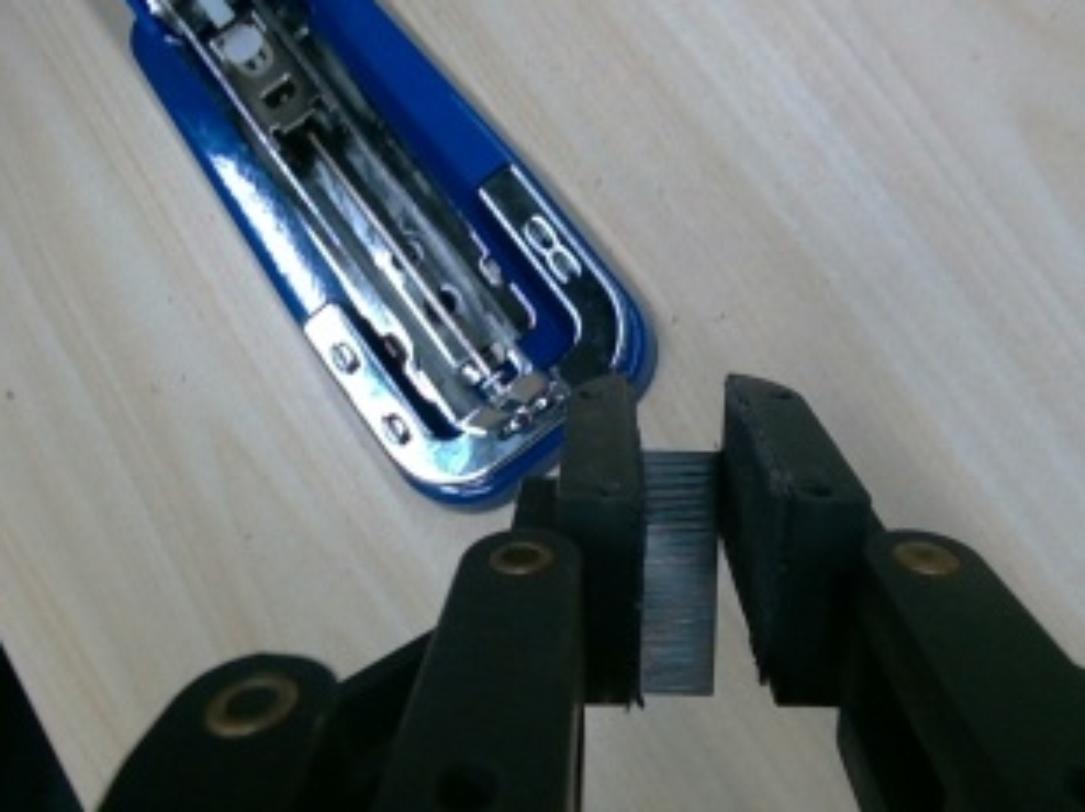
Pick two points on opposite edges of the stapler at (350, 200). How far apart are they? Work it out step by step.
Physical span ≈ 5.4 cm
Opposite edges: (266, 268), (468, 106)
Apparent span = √((468 − 266)² + (268 − 106)²) = 259 px
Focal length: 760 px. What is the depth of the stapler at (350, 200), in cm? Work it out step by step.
Depth = focal length × physical span / apparent span = 760 × 5.4 / 259 = 15.8 cm
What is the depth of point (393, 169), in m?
0.156
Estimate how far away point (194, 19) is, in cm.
15.0
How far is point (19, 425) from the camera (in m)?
0.169
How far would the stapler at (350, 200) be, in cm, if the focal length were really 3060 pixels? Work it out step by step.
Depth = focal length × physical span / apparent span = 3060 × 5.4 / 259 = 63.8 cm
